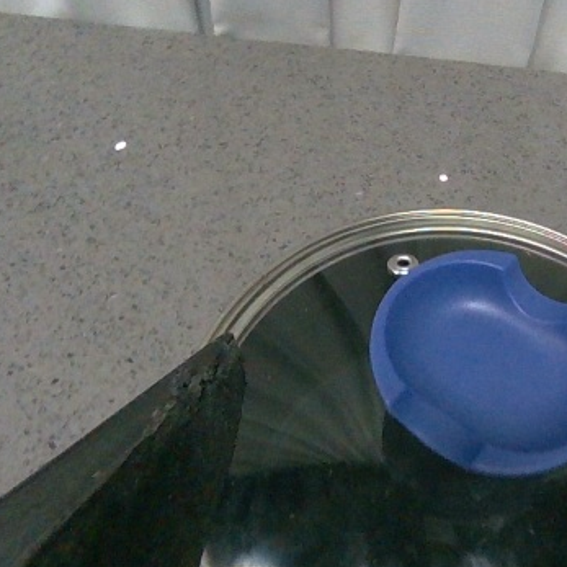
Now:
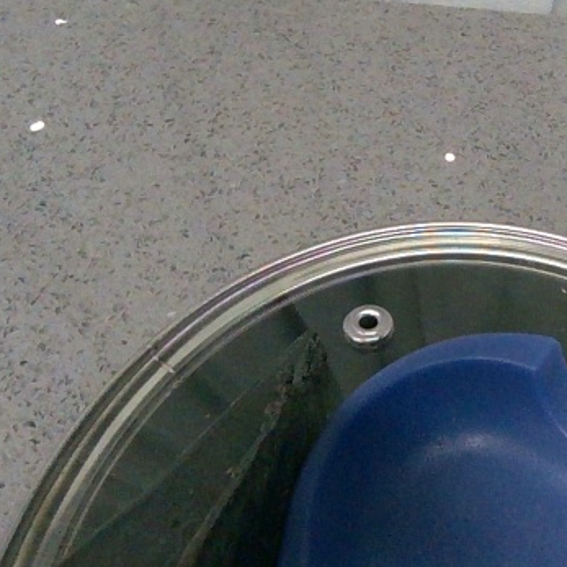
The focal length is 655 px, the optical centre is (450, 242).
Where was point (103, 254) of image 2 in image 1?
[177, 242]
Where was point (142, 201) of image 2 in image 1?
[205, 204]
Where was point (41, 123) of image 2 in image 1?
[124, 143]
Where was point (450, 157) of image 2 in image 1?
[443, 178]
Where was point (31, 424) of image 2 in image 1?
[130, 360]
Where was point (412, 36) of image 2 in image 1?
[414, 83]
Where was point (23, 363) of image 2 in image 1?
[121, 318]
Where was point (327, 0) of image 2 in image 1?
[347, 52]
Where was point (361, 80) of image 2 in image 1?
[374, 117]
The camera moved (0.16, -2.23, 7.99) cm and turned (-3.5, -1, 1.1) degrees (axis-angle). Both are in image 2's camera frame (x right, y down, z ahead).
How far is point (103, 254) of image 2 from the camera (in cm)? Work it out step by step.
Same point in image 1: (177, 242)
Lens distortion: small
Corrected for the turn = (177, 242) rotated by (3.5, 1, -1.1) degrees = (190, 207)
Parallax in x = 190 - 103 = 87 px
Pixels from centre = 190 - 450 = -260 px
Depth = (focal length · move right - pixels from centre · move ahead) / parallax = (655 · 0.16 - (-260) · 7.99) / 87 = (104.8 - (-2077.4)) / 87 = 2182.2 / 87 = 25.1 cm
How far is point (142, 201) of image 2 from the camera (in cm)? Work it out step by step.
Same point in image 1: (205, 204)
Lens distortion: small
Corrected for the turn = (205, 204) rotated by (3.5, 1, -1.1) degrees = (216, 169)
Parallax in x = 216 - 142 = 74 px
Pixels from centre = 216 - 450 = -234 px
Depth = (focal length · move right - pixels from centre · move ahead) / parallax = (655 · 0.16 - (-234) · 7.99) / 74 = (104.8 - (-1869.66)) / 74 = 1974.46 / 74 = 26.7 cm
